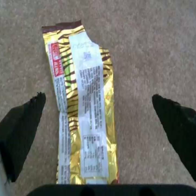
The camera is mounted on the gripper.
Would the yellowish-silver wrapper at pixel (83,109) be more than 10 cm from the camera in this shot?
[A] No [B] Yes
B
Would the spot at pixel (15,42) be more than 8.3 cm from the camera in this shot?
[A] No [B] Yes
B
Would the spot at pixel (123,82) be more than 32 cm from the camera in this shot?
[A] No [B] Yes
A
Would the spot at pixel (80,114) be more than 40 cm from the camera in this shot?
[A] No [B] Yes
A
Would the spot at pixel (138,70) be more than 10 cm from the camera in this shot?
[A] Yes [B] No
A
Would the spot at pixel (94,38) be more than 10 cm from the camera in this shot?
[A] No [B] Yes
B
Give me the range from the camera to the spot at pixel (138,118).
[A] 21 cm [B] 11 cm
A
